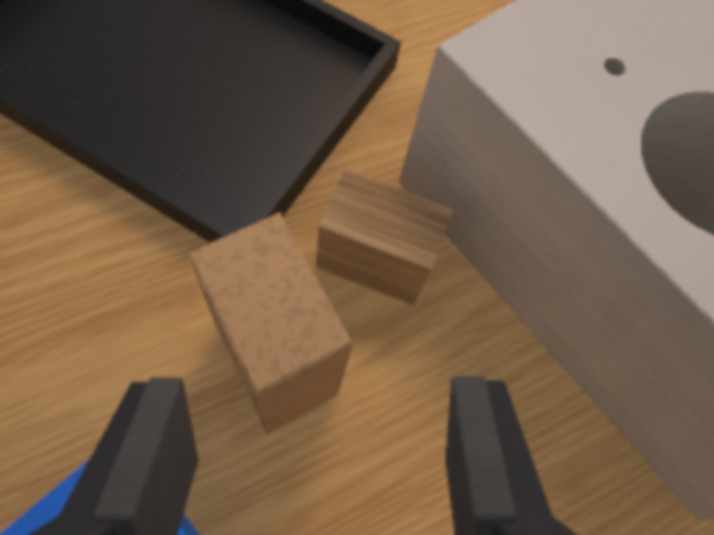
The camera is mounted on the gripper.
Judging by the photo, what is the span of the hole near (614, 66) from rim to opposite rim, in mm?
6 mm
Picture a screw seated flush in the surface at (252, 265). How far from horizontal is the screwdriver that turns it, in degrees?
90 degrees
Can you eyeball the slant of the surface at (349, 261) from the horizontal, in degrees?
90 degrees
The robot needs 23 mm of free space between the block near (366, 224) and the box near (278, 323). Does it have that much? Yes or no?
No
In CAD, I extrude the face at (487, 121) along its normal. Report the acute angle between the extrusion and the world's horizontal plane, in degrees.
0 degrees
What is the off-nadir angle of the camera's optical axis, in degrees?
22 degrees
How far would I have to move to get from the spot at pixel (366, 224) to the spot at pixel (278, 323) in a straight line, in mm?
55 mm
